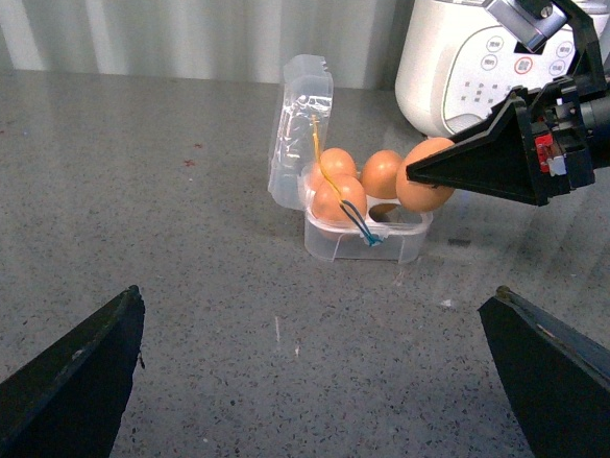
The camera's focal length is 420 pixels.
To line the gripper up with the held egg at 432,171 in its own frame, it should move 97 millimeters right and 46 millimeters down.
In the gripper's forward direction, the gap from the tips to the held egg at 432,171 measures 179 millimeters.
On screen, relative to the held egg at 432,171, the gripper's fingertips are lower.
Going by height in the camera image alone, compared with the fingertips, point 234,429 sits lower.
